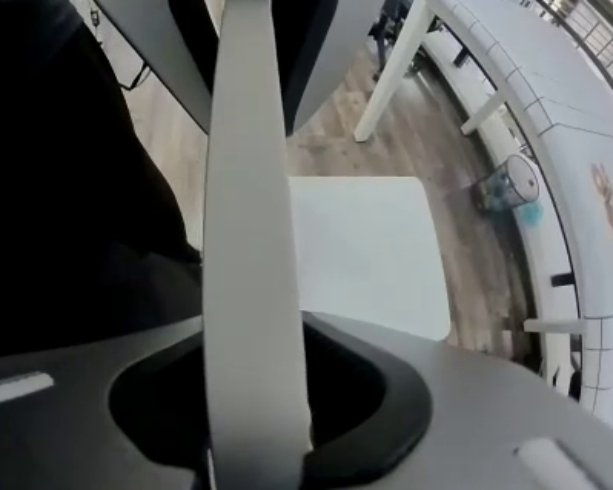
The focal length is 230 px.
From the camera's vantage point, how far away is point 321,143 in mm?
973

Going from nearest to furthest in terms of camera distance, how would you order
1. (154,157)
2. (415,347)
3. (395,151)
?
(415,347) → (154,157) → (395,151)

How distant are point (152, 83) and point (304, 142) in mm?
923

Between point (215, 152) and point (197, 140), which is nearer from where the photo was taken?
point (215, 152)

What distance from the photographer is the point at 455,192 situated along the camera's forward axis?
1042 millimetres

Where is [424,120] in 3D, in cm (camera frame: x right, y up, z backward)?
(65.9, 63.3, -108.2)

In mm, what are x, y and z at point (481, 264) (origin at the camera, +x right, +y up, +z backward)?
(823, -125, -1005)

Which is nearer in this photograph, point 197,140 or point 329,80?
point 329,80

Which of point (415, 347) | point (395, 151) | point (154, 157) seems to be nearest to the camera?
point (415, 347)

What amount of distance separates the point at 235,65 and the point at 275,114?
1.03 inches

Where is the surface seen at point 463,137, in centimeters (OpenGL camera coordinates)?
(90.1, 55.2, -110.6)

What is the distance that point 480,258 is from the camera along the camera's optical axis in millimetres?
1009

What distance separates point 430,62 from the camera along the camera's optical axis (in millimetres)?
1172

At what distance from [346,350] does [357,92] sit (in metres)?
1.307

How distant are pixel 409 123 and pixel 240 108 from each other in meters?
1.277

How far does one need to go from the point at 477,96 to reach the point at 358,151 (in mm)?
937

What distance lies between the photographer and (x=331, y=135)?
0.983 metres

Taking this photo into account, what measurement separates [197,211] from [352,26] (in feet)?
3.018

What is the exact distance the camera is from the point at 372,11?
0.057m

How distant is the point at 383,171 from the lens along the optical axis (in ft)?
3.240

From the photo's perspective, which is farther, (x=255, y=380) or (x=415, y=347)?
(x=415, y=347)

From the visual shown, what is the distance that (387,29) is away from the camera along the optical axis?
1017 mm

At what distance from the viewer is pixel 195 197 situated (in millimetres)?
860
